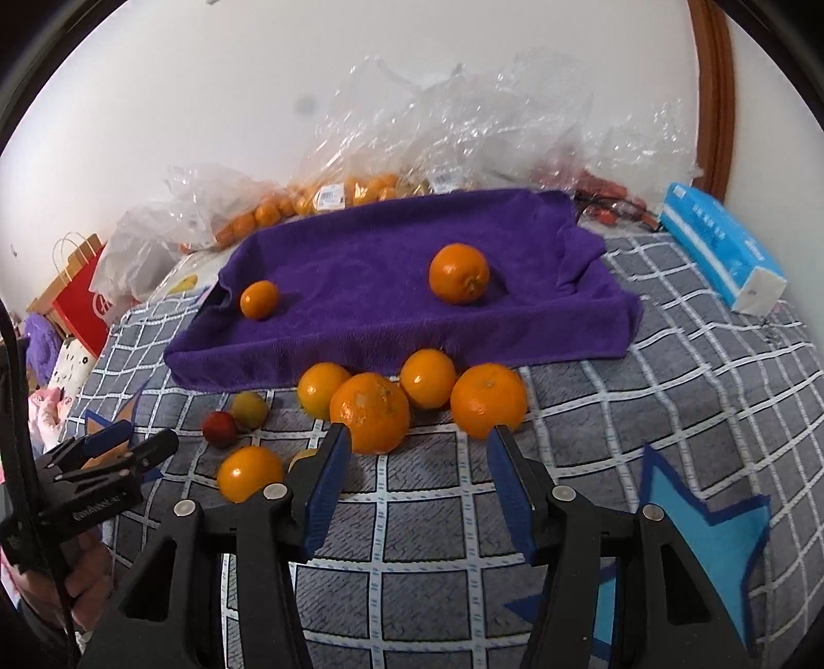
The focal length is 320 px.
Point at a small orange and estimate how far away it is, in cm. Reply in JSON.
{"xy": [487, 398], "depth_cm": 14.9}
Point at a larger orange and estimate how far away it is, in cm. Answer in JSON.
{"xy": [370, 405], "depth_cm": 14.7}
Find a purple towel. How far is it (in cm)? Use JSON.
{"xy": [350, 273], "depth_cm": 28.3}
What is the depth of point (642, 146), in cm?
29.1
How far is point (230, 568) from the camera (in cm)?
11.5
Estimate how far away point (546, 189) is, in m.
0.319
